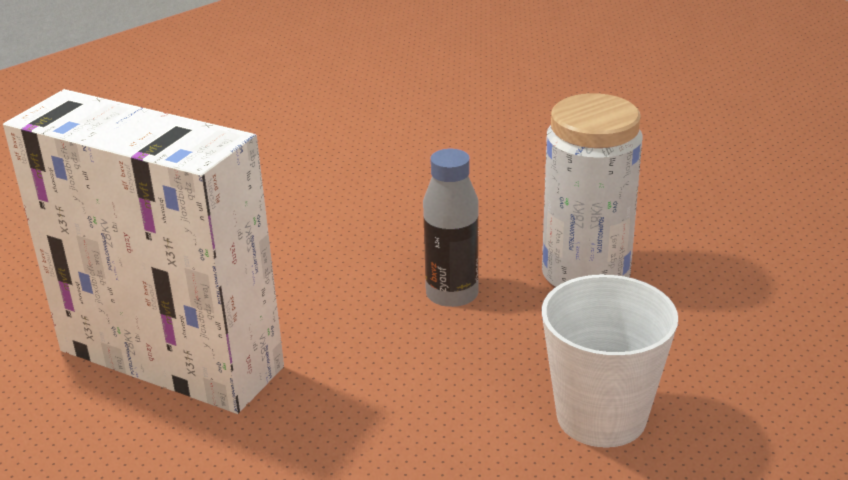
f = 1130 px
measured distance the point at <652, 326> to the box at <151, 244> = 0.35 meters.
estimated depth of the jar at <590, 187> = 0.87 meters.
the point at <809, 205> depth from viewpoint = 1.04 meters.
